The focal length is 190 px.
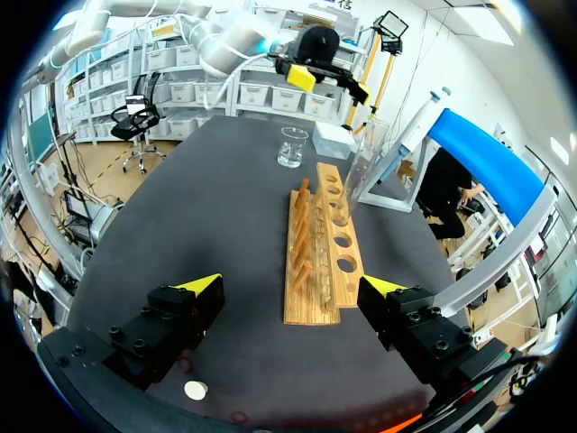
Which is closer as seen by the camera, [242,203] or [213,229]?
[213,229]

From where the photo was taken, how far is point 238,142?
1.656 feet

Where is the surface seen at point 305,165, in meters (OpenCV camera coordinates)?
(0.033, -0.115, 0.475)

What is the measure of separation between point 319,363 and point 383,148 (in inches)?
108.40

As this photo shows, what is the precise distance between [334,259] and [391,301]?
113 millimetres

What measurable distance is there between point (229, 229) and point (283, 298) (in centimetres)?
13.3

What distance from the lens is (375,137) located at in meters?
0.145

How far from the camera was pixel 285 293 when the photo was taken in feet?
0.716

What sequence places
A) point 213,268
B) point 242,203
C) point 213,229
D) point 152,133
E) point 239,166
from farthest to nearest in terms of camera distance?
point 152,133, point 239,166, point 242,203, point 213,229, point 213,268

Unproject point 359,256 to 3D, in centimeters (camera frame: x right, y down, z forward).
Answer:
(7.0, 4.8, 18.5)

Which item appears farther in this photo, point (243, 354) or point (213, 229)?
point (213, 229)

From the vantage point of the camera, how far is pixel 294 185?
0.403m

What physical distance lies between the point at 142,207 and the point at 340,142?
1.688 ft

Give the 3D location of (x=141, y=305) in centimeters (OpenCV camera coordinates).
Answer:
(-18.9, 11.9, 16.1)

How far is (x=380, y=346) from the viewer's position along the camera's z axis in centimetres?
18.3

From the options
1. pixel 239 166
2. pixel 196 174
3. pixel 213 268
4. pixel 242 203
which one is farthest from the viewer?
pixel 239 166

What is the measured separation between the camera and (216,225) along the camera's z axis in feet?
0.931

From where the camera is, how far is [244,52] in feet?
0.961

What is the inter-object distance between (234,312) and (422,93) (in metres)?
2.978

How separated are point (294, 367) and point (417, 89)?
2932mm

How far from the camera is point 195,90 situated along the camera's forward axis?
148.2cm

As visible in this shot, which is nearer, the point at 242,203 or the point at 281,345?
the point at 281,345

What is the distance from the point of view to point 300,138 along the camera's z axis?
1.311 ft
